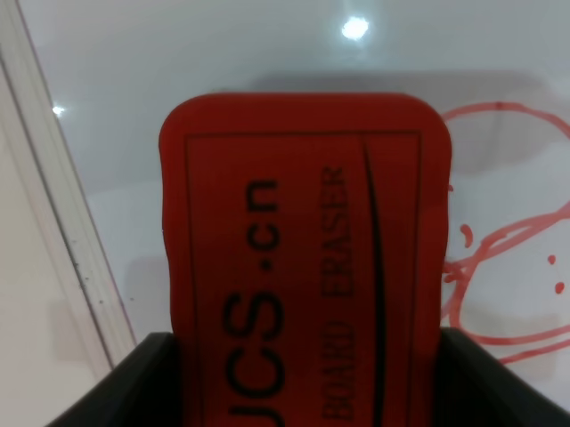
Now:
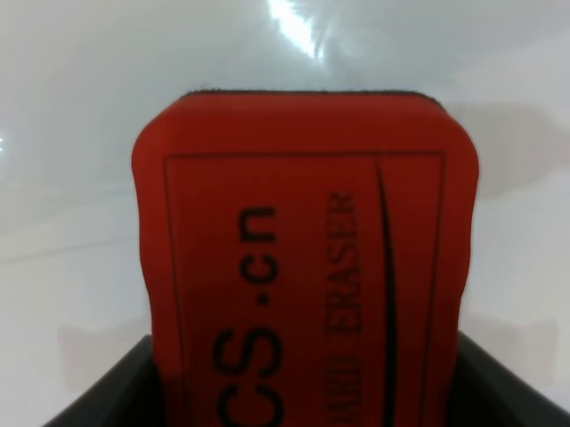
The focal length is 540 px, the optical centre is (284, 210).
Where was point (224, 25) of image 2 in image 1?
out of view
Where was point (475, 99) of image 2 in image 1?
out of view
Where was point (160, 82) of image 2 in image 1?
out of view
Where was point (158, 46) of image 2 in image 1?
out of view
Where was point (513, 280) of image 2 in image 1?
out of view
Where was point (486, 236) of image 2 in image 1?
out of view
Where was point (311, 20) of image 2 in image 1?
out of view
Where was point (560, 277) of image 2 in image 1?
out of view
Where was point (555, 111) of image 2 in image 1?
out of view
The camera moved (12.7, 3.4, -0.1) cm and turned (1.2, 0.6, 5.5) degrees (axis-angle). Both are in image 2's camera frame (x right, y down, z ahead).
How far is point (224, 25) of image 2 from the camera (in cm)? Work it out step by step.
Same point in image 1: out of view, so can't triangulate
Estimated depth ≈ 16.4 cm
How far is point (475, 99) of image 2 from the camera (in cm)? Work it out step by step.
Same point in image 1: out of view, so can't triangulate
Estimated depth ≈ 16.8 cm
